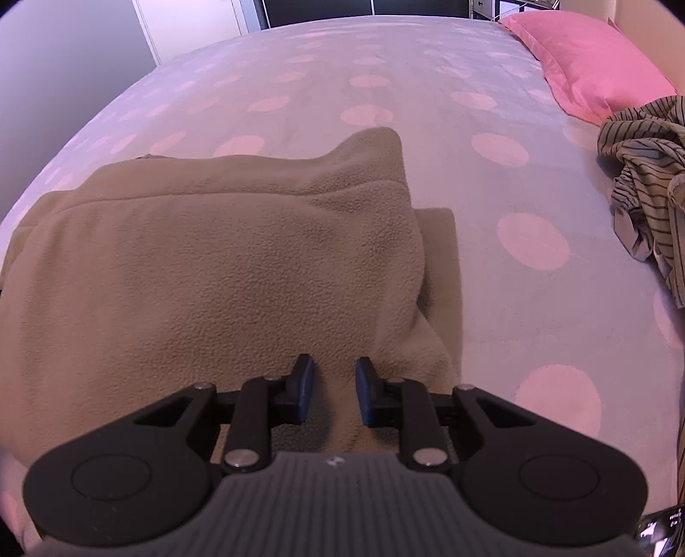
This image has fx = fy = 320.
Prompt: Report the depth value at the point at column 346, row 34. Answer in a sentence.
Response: That's 74.2 centimeters.

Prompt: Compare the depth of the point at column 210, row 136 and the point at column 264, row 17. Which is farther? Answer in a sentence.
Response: The point at column 264, row 17 is farther.

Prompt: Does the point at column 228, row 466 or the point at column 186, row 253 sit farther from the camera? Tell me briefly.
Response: The point at column 186, row 253.

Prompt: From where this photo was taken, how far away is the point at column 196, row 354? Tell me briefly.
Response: Estimated at 13.2 centimeters.

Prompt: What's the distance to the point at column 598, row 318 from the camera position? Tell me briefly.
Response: 19.6 centimeters or so.

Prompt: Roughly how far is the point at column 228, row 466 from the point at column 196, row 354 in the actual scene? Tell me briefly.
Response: 8.8 centimeters

